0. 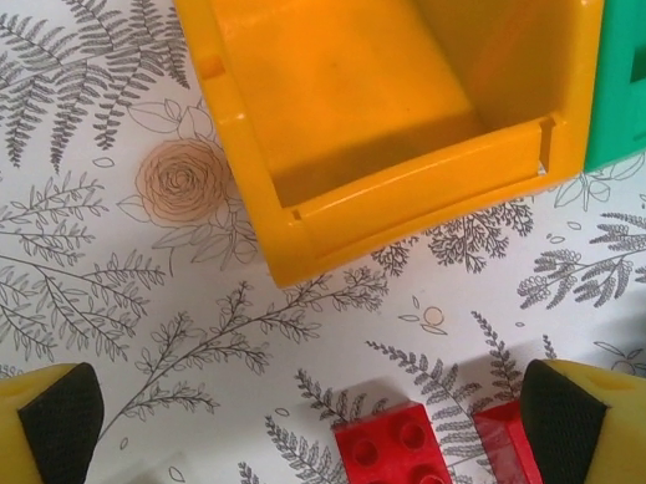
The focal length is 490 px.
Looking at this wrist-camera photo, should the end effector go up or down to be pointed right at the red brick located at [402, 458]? Down.
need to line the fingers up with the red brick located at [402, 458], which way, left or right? Right.
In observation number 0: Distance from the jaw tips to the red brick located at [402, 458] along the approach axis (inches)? 1.4 inches.
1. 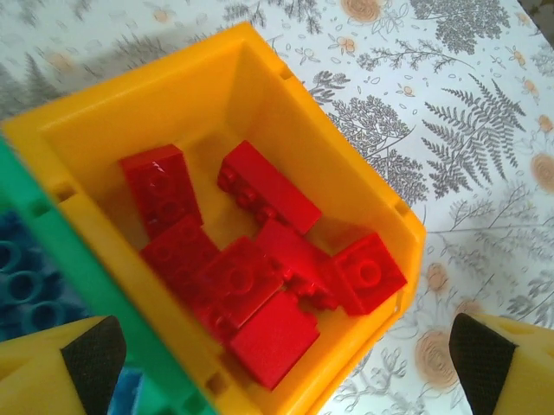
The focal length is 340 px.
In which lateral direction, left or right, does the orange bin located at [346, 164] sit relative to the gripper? Right.
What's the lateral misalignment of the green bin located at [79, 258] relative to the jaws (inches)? 2.9 inches to the left.
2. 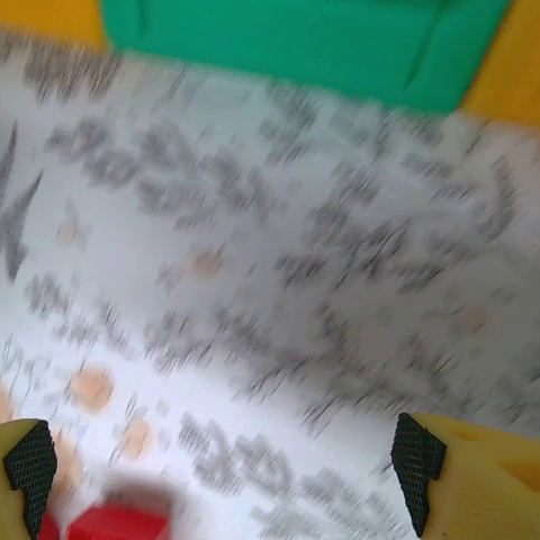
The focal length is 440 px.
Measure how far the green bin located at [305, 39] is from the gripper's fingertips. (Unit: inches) 4.6 inches.
